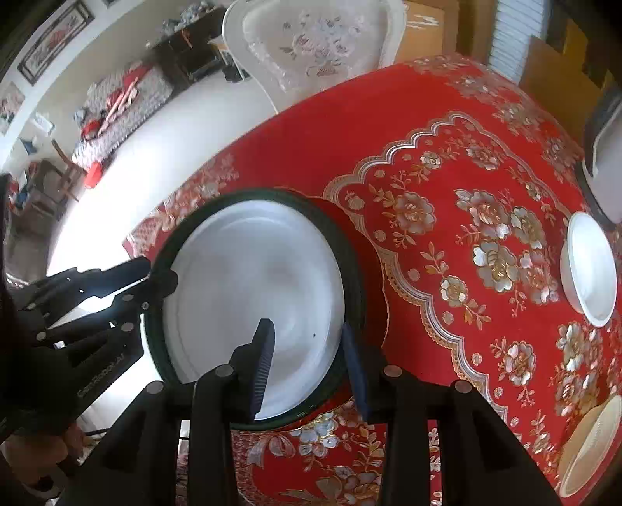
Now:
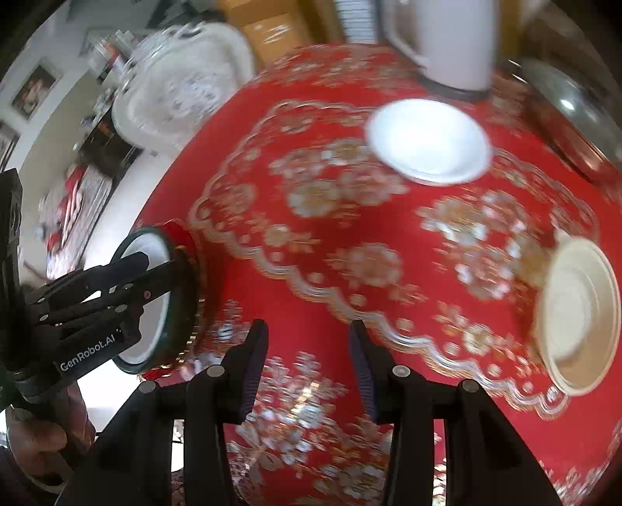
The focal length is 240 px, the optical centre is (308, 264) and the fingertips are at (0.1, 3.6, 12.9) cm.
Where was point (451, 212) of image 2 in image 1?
[573, 337]
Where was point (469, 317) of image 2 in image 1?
[545, 425]
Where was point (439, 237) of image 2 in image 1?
[560, 357]
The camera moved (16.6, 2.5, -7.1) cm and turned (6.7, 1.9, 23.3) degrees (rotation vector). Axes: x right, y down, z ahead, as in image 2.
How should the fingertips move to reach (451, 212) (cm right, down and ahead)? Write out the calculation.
Match in image 1: (573, 337)
Lens distortion: too large to triangulate
Depth ≈ 21.0 cm
Right of the camera ≈ 14.6 cm
Down from the camera ≈ -5.3 cm
Offset = (right, down, depth) − fingertips = (14.6, -5.3, 21.0) − (0.1, 3.6, 12.9) = (14.5, -8.9, 8.1) cm
Would the fingertips close on that exact spot? no
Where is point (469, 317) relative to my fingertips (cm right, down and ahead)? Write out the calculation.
Match in image 1: (545, 425)
Lens distortion: too large to triangulate
Depth ≈ 17.7 cm
Right of the camera ≈ 14.4 cm
Down from the camera ≈ 4.8 cm
Offset = (right, down, depth) − fingertips = (14.4, 4.8, 17.7) − (0.1, 3.6, 12.9) = (14.3, 1.2, 4.8) cm
Would the fingertips close on that exact spot? no
